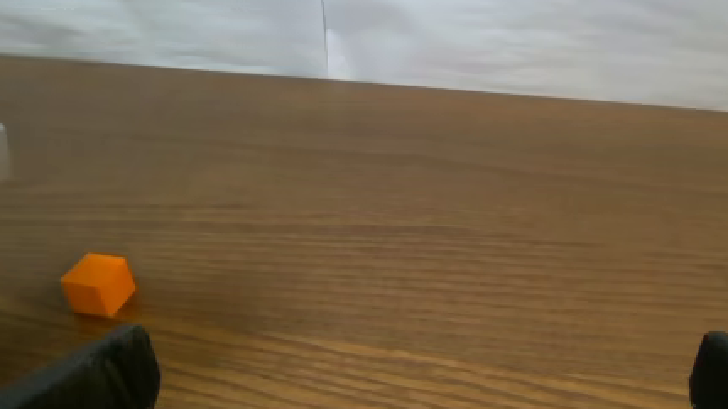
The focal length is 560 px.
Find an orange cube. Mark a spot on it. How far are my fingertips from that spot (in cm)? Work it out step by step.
Where the fingertips would meet: at (424, 360), depth ≈ 9.9 cm
Orange cube: at (97, 283), depth ≈ 33.0 cm
Forward = object depth − fingertip depth = 33.0 − 9.9 = 23.1 cm
Right of the fingertips ≈ -19.6 cm
Down from the fingertips ≈ 2.5 cm
Total distance = √(forward² + right² + down²) = √(23.1² + (-19.6)² + 2.5²) = 30.4 cm
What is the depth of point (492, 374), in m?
0.308
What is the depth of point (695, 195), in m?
0.467
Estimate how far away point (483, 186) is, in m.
0.472
